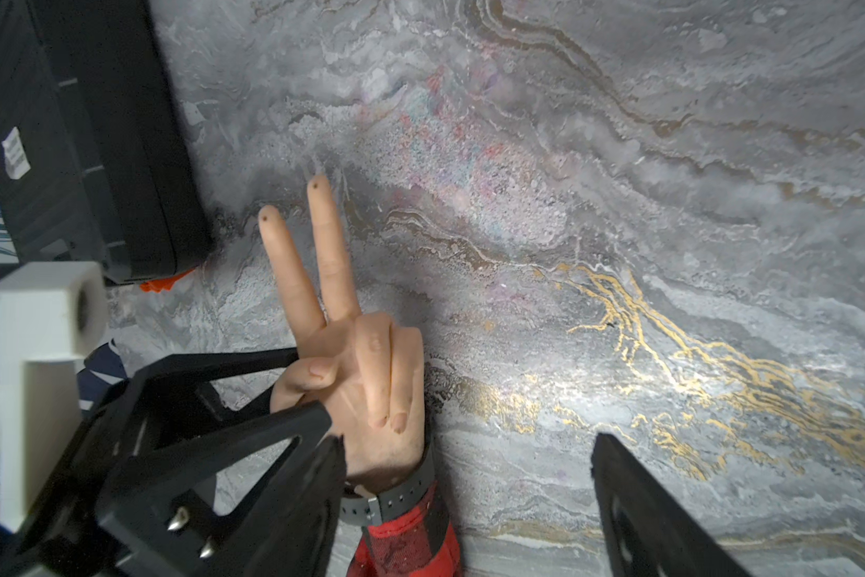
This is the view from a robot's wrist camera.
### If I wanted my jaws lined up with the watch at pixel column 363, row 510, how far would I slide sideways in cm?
6.5 left

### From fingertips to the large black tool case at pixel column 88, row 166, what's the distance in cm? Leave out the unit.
39.1

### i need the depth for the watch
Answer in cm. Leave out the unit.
20.7

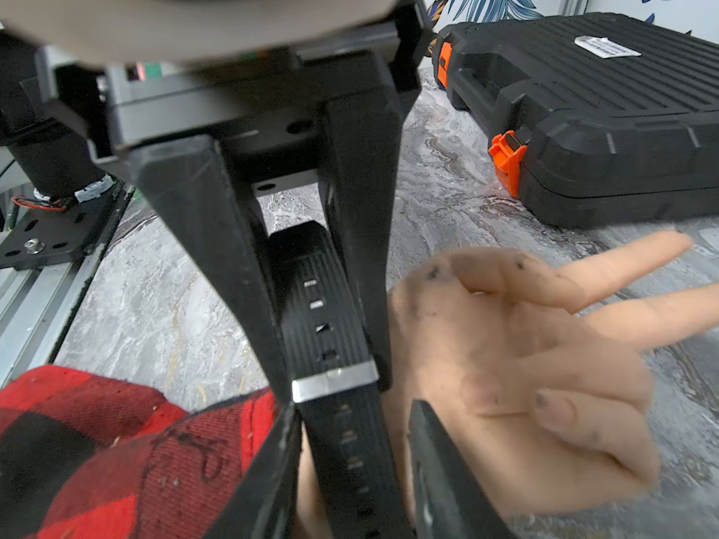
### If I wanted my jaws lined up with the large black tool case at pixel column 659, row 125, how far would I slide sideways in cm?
21.8 right

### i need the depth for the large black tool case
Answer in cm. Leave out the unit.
24.8

